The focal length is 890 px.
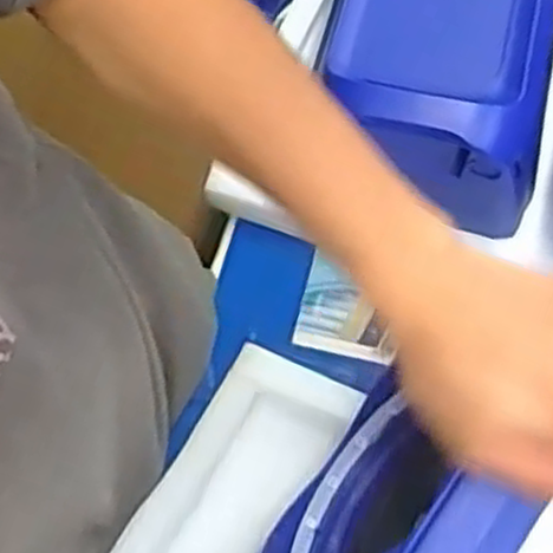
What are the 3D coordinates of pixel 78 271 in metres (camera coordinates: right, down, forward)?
(-0.101, -0.005, 0.471)

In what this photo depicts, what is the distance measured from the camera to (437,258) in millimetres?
402

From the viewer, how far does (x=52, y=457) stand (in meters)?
0.460

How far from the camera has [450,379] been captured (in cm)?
39.6

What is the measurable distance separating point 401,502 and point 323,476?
0.159 feet

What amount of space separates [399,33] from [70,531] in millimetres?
351

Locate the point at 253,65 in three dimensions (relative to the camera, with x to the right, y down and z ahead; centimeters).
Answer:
(-1.0, -8.8, 36.4)

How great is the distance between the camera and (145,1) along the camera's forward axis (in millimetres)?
353

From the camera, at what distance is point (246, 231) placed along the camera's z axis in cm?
67.0

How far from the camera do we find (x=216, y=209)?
67.4cm

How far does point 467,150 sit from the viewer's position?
0.541 metres

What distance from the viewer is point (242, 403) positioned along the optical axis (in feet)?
1.926

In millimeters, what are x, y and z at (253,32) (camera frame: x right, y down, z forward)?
(-10, -102, 364)

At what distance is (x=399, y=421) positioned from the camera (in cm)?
55.2
